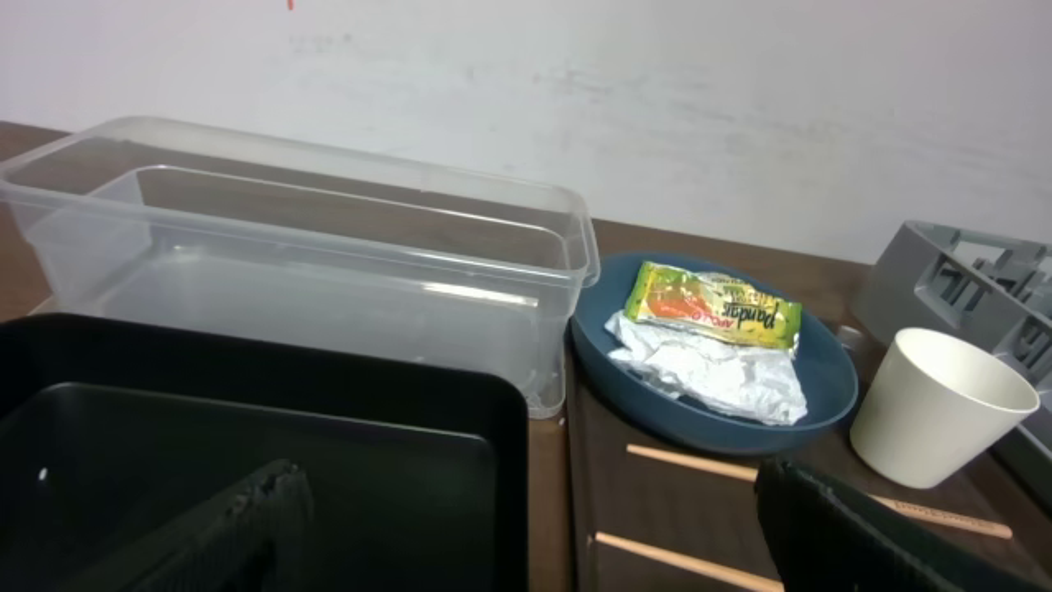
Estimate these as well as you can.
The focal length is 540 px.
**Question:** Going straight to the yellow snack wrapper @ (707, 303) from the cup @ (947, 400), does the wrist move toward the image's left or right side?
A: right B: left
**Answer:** B

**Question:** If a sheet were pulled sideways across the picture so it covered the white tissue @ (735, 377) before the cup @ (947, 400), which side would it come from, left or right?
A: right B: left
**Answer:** B

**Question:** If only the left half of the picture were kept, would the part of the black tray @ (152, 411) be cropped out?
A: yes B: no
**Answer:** B

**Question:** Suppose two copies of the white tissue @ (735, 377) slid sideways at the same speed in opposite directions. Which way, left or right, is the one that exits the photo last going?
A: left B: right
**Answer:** A

